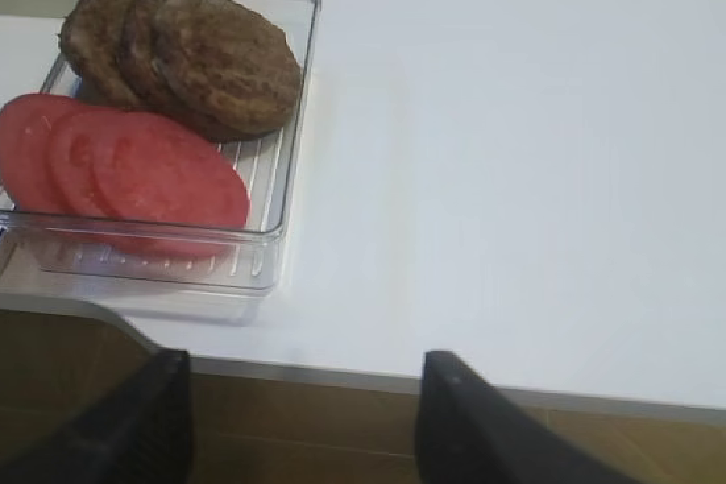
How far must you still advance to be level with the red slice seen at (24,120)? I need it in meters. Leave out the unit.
0.197
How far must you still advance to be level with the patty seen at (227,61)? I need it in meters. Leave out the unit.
0.270
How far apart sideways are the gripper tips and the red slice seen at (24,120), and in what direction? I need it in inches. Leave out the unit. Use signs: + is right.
-5.1
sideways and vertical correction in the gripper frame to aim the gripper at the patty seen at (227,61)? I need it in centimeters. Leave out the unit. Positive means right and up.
[-4.3, 4.1]
